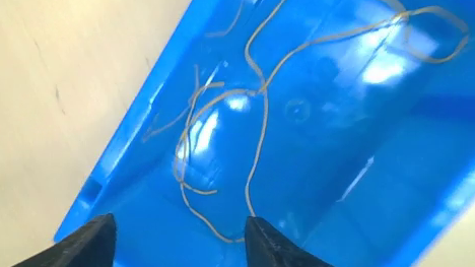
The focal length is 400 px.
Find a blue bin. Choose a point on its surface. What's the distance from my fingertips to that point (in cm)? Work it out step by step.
Where the fingertips would meet: pixel (179, 222), depth ≈ 14.9 cm
Blue bin: pixel (385, 138), depth ≈ 27.6 cm
Ahead = object depth − fingertip depth = 27.6 − 14.9 = 12.7 cm
Right of the fingertips ≈ 13.9 cm
Down from the fingertips ≈ -4.5 cm
Distance = √(ahead² + right² + down²) = √(12.7² + 13.9² + (-4.5)²) = 19.4 cm
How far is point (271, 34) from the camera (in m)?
0.275
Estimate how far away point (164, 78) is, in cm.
18.6
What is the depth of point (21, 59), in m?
0.311
